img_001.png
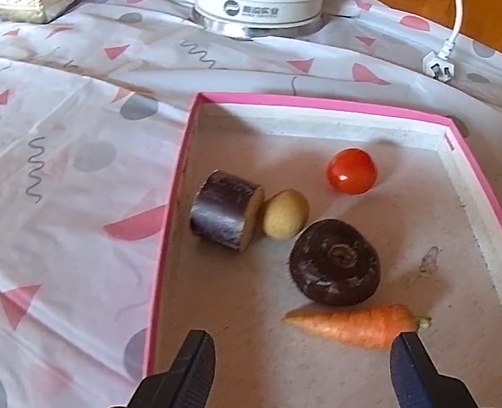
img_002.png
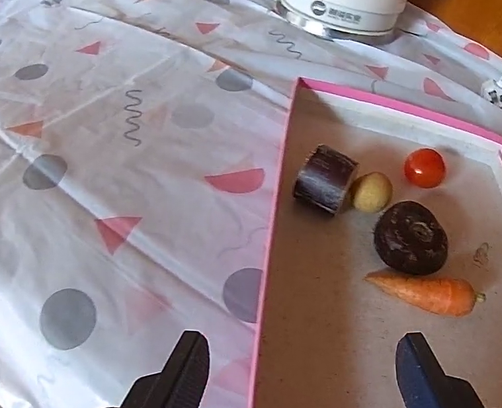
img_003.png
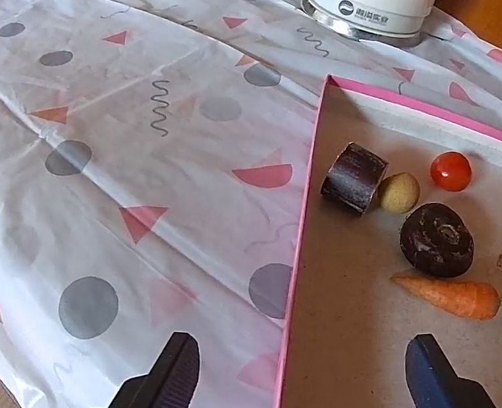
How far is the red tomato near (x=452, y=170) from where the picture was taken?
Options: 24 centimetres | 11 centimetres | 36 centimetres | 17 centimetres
24 centimetres
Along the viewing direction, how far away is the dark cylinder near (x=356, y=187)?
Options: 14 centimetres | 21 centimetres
21 centimetres
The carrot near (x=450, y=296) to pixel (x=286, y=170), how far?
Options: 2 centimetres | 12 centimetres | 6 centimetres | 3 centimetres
12 centimetres
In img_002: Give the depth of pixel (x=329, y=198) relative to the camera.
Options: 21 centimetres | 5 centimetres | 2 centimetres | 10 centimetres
21 centimetres
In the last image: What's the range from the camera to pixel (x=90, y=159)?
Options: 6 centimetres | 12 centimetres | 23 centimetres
23 centimetres
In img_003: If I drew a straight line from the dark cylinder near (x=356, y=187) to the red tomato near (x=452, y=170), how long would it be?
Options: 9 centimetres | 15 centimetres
9 centimetres
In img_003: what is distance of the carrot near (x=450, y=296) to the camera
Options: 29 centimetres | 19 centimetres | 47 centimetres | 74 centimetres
19 centimetres
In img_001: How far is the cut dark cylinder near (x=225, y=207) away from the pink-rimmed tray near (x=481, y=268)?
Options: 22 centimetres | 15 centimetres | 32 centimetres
15 centimetres
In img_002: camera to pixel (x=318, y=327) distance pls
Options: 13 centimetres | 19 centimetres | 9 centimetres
19 centimetres
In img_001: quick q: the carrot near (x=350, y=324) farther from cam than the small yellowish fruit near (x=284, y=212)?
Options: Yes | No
No
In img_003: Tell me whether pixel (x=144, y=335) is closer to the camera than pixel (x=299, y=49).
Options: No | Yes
Yes
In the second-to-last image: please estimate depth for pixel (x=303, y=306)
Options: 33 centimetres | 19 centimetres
19 centimetres
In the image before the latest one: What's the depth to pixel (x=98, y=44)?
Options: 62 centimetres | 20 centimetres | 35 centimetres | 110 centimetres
35 centimetres
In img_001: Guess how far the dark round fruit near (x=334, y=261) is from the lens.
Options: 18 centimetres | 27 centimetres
18 centimetres
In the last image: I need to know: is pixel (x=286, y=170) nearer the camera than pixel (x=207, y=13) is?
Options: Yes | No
Yes
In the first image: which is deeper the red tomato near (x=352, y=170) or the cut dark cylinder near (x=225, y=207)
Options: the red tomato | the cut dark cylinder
the red tomato
